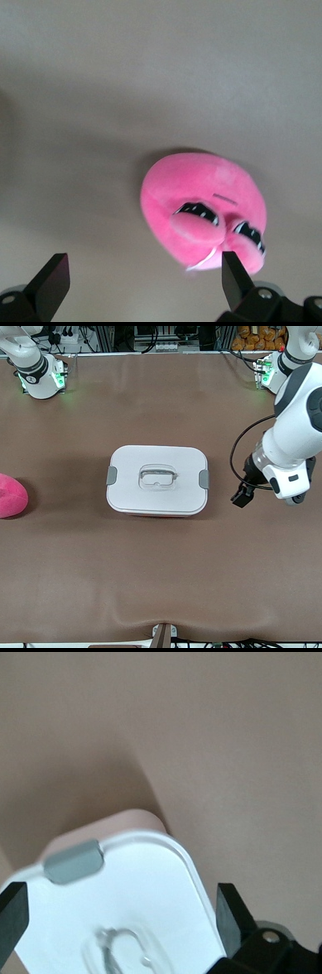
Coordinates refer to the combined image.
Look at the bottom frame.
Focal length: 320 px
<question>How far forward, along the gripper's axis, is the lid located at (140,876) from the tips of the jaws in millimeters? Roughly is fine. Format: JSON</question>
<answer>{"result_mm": 183}</answer>
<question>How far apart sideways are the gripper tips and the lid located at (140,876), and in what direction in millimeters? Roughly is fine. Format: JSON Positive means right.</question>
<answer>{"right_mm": 8}</answer>
